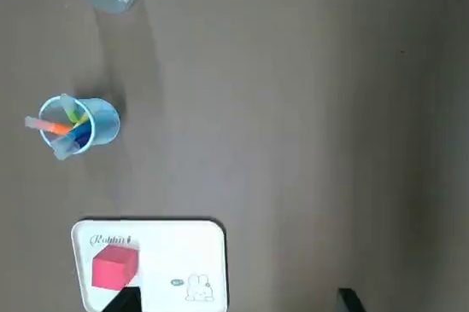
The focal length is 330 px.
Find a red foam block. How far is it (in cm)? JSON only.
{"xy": [115, 262], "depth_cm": 60.7}
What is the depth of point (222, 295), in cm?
67.8
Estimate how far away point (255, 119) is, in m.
0.586
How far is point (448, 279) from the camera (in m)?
0.643
